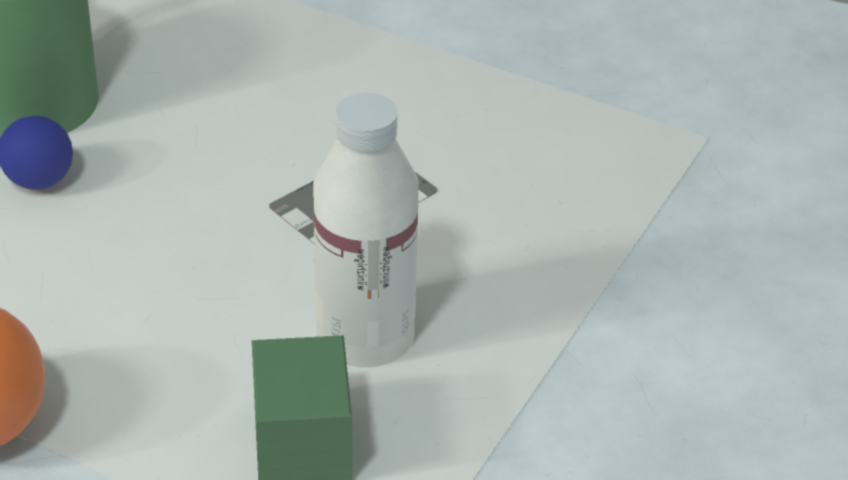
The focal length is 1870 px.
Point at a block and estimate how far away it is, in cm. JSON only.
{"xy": [302, 408], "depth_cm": 89.5}
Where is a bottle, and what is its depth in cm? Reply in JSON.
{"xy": [366, 235], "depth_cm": 92.5}
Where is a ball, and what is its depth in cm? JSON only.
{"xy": [35, 152], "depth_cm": 105.9}
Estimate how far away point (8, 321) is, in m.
0.914
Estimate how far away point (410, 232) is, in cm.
94.0
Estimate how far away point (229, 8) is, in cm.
123.3
